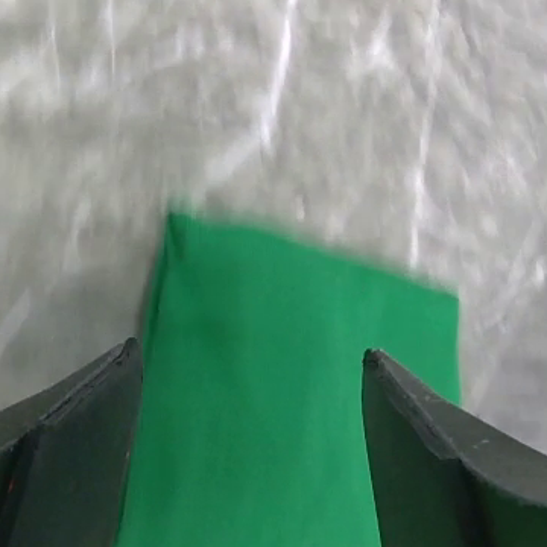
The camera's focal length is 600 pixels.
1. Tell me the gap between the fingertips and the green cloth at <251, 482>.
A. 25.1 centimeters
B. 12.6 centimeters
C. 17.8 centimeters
C.
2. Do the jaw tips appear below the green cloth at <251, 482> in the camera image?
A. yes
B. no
B.
